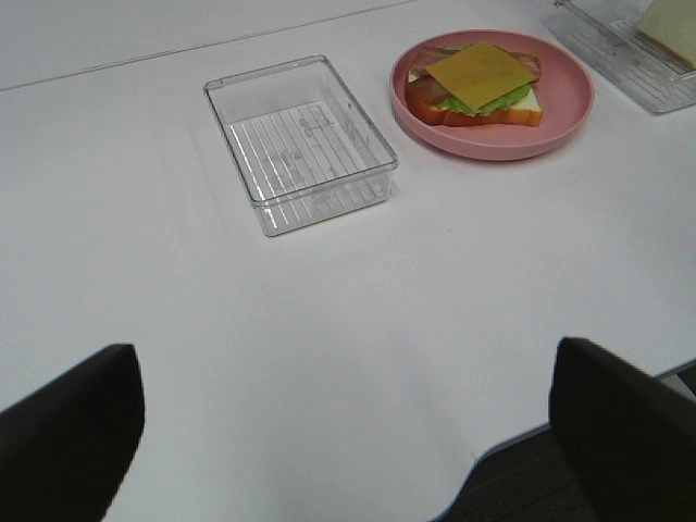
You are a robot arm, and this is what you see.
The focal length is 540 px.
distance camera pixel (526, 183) The depth is 51.0 centimeters.
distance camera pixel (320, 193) The depth is 46.1 centimeters.
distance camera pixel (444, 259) The depth is 45.3 centimeters.
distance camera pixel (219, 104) The depth is 56.1 centimeters.
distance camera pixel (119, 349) The depth is 11.1 centimeters.
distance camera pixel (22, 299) The depth is 43.4 centimeters.
